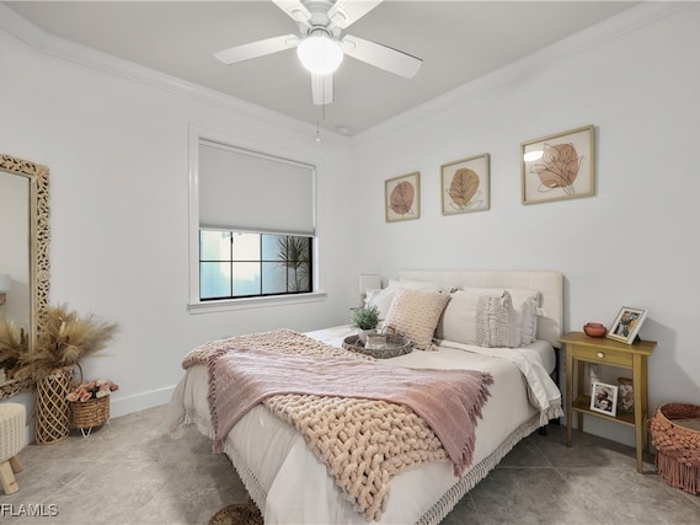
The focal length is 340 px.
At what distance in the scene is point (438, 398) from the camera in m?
1.39

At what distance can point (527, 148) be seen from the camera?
2.56 metres

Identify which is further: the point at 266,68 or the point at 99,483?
the point at 266,68

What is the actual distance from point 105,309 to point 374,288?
7.81 feet

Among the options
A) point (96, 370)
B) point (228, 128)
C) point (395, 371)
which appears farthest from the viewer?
point (228, 128)

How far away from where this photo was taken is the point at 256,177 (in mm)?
3547

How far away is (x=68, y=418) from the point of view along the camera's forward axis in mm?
2409

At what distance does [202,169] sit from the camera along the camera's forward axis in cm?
320

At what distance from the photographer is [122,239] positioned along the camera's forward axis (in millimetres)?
2746

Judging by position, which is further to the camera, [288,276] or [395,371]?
[288,276]

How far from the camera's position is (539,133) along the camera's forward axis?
8.22ft

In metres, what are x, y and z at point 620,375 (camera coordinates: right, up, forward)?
(1.78, -0.75, 2.12)

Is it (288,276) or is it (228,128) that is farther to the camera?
(288,276)

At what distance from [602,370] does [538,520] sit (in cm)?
117

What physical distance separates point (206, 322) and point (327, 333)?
49.5 inches

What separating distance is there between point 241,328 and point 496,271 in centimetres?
245

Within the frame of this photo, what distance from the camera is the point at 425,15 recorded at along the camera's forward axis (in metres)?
2.08

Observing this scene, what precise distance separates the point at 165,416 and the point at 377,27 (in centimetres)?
323

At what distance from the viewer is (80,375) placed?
256 centimetres

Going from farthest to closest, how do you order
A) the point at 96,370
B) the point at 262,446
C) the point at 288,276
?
1. the point at 288,276
2. the point at 96,370
3. the point at 262,446

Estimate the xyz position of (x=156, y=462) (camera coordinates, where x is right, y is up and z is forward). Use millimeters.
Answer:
(-1147, -1197, 2065)

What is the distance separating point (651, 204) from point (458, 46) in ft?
5.46

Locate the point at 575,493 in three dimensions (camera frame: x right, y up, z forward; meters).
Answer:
(1.16, -1.19, 1.68)
